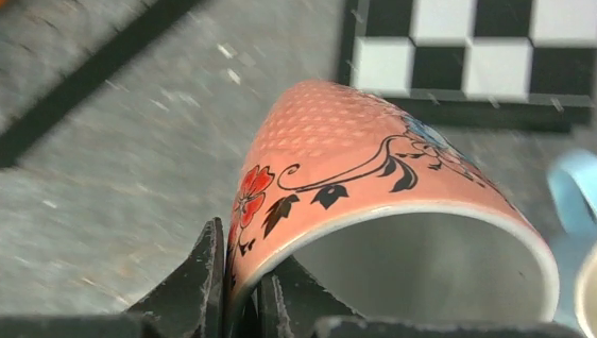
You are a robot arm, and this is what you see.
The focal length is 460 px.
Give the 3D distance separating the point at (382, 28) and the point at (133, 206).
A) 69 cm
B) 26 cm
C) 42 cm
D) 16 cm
B
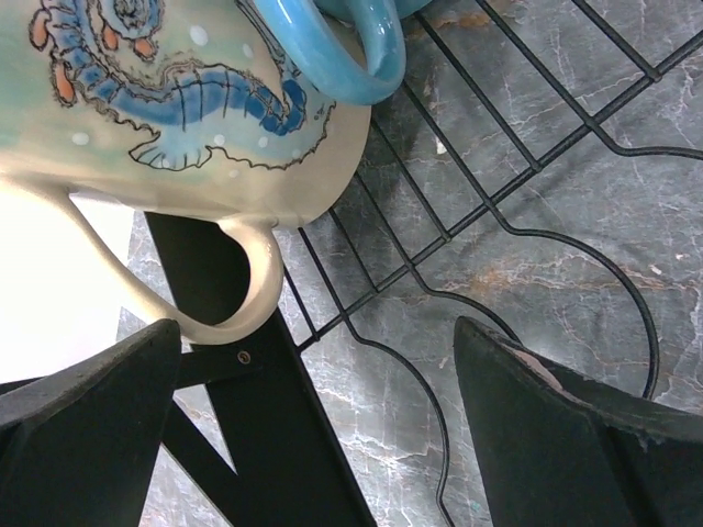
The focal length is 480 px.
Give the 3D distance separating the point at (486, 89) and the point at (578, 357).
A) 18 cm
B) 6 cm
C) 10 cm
C
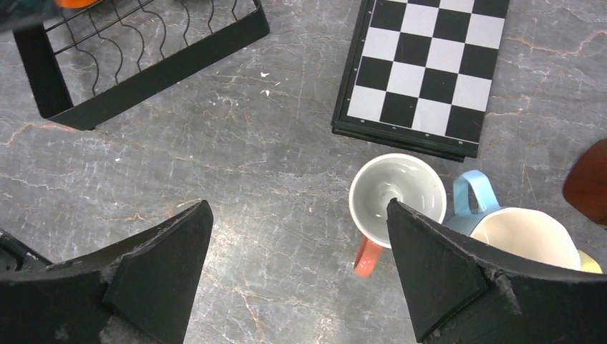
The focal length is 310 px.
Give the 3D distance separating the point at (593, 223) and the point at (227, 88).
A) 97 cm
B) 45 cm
B
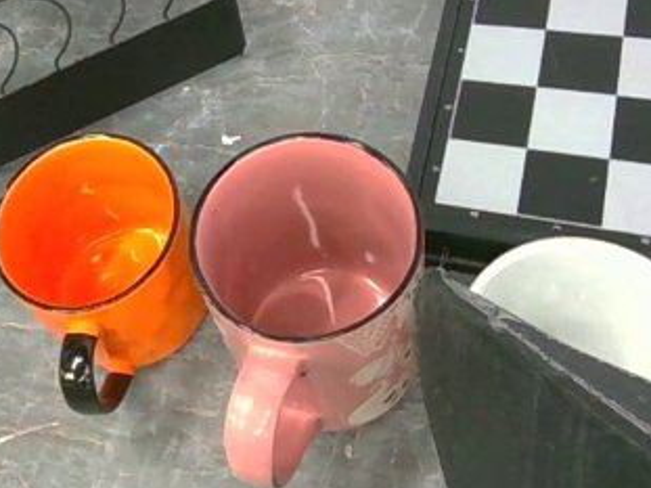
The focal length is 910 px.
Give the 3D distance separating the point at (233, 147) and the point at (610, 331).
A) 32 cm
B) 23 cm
B
